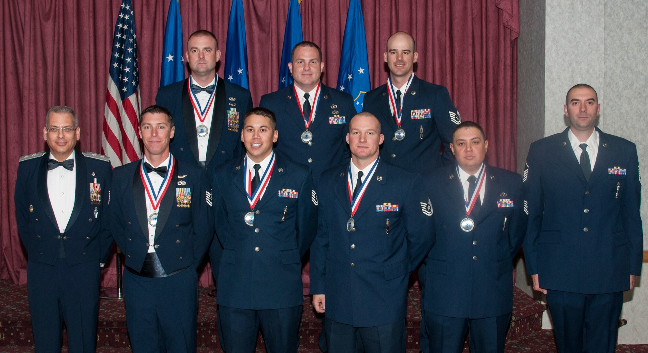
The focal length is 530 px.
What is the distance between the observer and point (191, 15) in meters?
5.48

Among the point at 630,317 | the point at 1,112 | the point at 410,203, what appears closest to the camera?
the point at 410,203

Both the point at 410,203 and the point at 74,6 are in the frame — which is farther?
the point at 74,6

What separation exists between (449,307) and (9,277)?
4849mm

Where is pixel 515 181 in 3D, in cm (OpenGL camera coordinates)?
(119, -3, -326)

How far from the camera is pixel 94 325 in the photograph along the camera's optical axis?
3.48m

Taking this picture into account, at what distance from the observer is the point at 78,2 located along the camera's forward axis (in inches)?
218

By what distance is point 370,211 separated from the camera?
9.94 ft

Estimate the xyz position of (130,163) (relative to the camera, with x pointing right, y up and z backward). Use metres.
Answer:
(-1.22, 0.08, -3.33)

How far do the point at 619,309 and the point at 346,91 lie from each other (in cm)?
304

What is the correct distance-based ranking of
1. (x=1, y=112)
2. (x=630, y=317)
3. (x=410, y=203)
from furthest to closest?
(x=1, y=112) > (x=630, y=317) > (x=410, y=203)

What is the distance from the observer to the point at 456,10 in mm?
5488

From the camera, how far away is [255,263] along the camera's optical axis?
3.07m

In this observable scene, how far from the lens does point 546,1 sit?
4.70m

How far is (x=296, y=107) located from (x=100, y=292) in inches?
113

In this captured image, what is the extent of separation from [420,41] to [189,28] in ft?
7.90

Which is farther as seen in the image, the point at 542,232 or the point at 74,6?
the point at 74,6

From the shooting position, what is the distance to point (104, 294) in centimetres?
515

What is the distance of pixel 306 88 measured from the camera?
3.90 meters

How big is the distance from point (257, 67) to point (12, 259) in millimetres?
3280

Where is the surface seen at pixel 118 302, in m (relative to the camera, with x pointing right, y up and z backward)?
(-1.91, -1.17, -4.88)

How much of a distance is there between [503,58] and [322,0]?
199 centimetres

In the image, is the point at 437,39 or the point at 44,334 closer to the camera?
the point at 44,334
